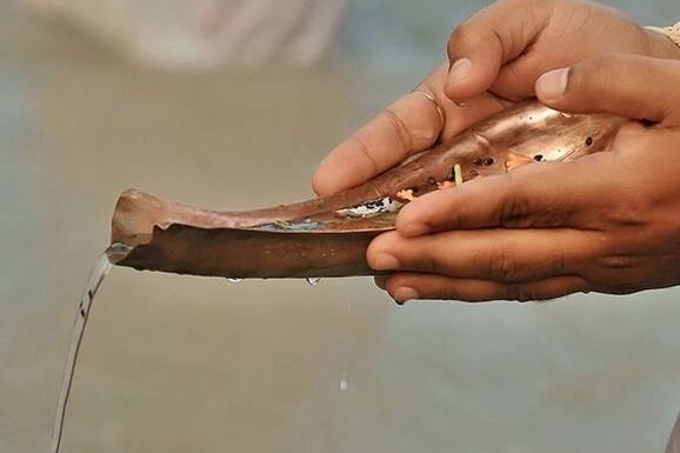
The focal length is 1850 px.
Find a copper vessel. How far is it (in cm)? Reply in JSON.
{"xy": [344, 211], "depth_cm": 65.7}
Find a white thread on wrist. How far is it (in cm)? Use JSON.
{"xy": [679, 35], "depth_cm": 74.3}
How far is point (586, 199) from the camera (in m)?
0.620
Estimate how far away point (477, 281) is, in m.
0.652
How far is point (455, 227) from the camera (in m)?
0.628
